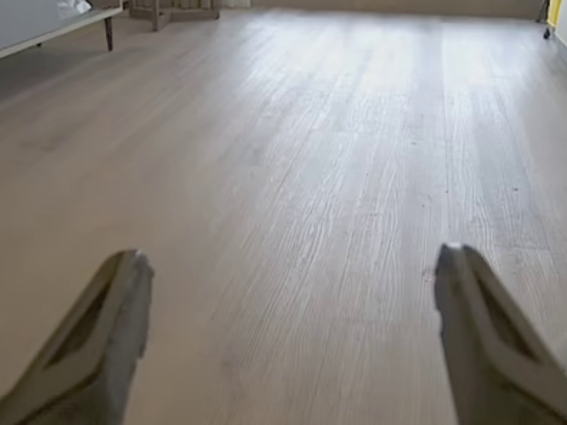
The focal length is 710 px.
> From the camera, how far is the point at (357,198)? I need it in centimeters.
150
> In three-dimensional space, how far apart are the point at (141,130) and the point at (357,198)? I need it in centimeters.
69
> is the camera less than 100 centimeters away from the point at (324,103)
Nope
